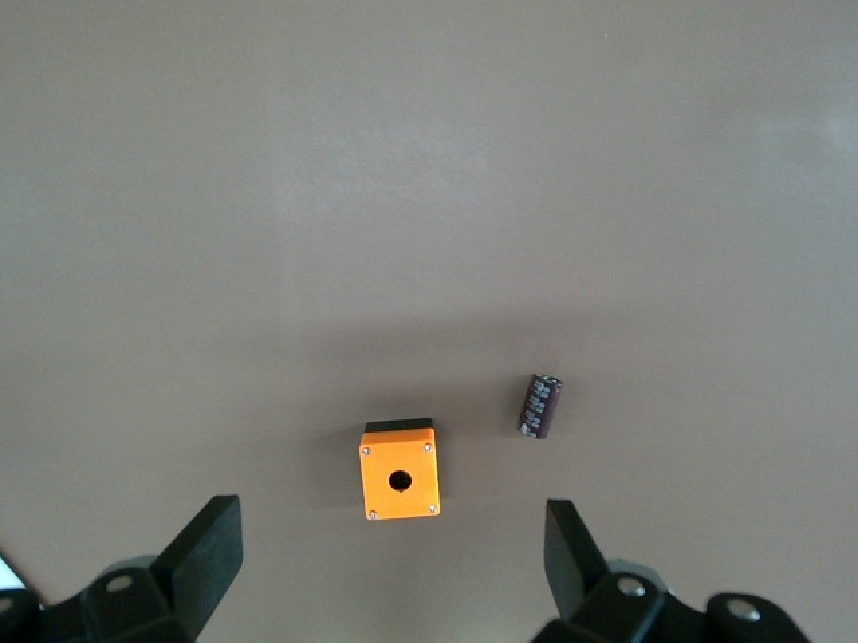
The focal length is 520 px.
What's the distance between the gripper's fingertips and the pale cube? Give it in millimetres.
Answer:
I can't answer that: there isn't a pale cube in the photo.
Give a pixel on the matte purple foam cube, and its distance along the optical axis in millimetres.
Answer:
There isn't a matte purple foam cube in this view.
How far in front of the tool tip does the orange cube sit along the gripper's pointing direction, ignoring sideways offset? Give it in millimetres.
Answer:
Roughly 336 millimeters ahead of the tips.
